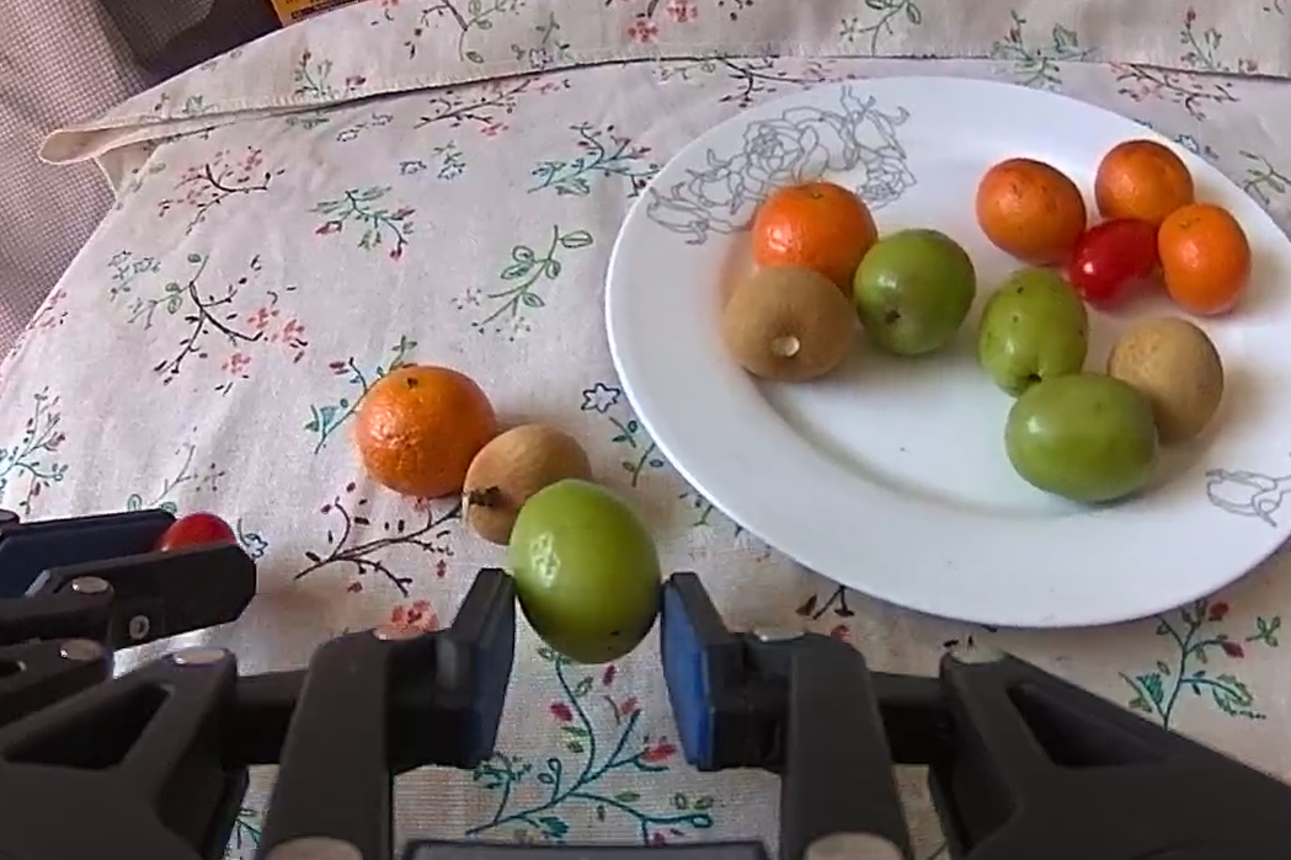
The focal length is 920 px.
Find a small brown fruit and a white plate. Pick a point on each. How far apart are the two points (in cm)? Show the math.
Small brown fruit: pixel (529, 458), depth: about 19.9 cm
White plate: pixel (878, 474), depth: about 19.8 cm
Offset in the image plane: about 7.8 cm
Depth offset = 19.9 - 19.8 = 0.1 cm
Distance = sqrt(offset in the image plane^2 + depth offset^2) = sqrt(7.8^2 + 0.1^2) = 7.8 cm
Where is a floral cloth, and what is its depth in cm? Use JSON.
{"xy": [412, 174], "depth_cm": 32.8}
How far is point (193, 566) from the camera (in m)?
0.173
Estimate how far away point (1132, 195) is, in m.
0.220
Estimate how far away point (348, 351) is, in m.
0.271
